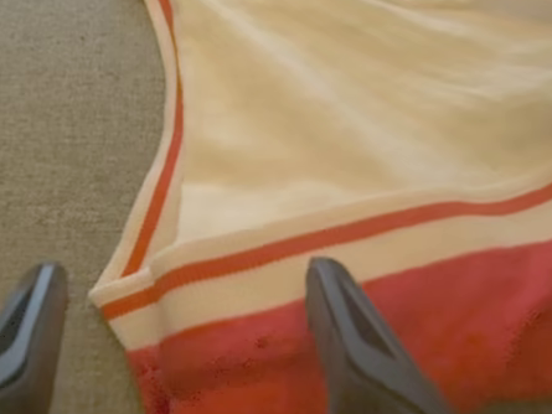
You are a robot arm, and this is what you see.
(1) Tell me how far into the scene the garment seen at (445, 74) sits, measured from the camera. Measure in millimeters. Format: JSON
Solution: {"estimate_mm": 165}
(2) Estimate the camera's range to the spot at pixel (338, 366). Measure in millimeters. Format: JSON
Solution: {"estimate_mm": 86}
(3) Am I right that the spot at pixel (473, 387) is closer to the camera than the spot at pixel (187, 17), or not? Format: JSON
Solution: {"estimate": true}
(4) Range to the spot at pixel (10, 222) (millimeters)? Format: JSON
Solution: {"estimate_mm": 141}
